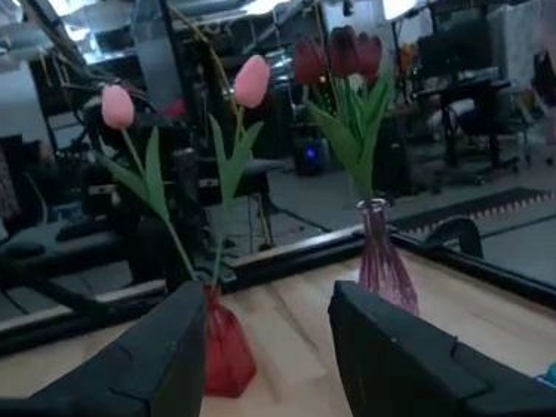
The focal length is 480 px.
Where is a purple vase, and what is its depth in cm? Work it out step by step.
Position in the image: (383, 275)
Opposite edges: (361, 268), (397, 256)
Size in the image = sqrt((397 - 361)^2 + (268 - 256)^2) = 38 px
True size ≈ 4.2 cm
Distance = focal length * true size / size in the image = 480 * 4.2 / 38 = 53.1 cm
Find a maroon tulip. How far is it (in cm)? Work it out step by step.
Position in the image: (340, 49)
Opposite edges: (339, 29), (345, 76)
Size in the image = sqrt((345 - 339)^2 + (76 - 29)^2) = 47 px
True size ≈ 4.3 cm
Distance = focal length * true size / size in the image = 480 * 4.3 / 47 = 43.9 cm
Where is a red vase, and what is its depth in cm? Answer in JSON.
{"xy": [232, 368], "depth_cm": 49.1}
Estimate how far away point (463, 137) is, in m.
4.701
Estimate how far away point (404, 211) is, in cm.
396.0
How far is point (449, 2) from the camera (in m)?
5.011
